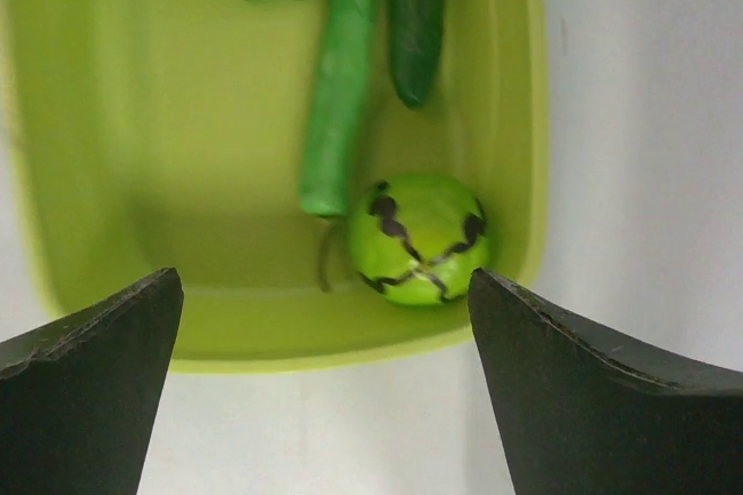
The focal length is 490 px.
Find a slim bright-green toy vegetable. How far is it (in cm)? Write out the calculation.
Position in the image: (341, 94)
Opposite edges: (317, 76), (369, 84)
Apparent size = √((369 − 317)² + (84 − 76)²) = 53 px
True size ≈ 3.4 cm
Depth = focal length × true size ÷ apparent size = 490 × 3.4 ÷ 53 = 31.4 cm
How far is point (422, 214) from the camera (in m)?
0.259
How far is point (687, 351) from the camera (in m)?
0.336
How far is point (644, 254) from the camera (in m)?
0.334
